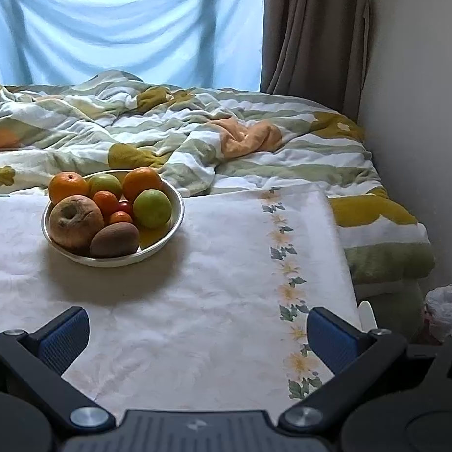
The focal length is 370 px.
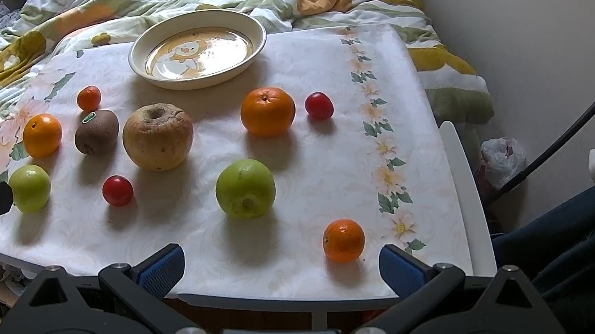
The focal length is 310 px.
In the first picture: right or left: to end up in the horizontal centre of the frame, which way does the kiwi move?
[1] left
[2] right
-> 2
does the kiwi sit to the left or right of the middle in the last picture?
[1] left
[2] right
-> 1
